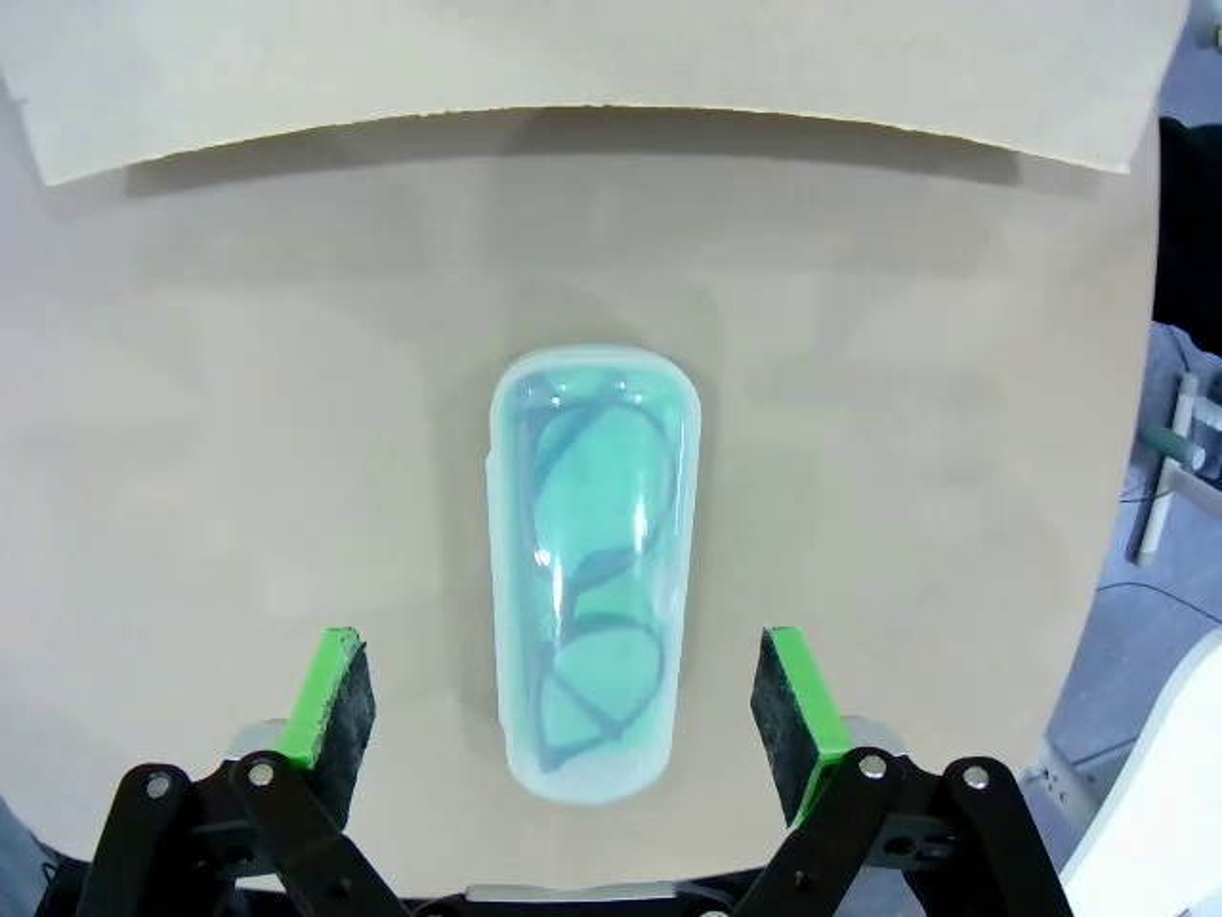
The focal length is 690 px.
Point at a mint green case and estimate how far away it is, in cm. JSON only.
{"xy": [596, 425], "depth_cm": 19.7}
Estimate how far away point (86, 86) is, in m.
0.119
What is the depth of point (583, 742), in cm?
23.5
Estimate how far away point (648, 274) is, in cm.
20.1
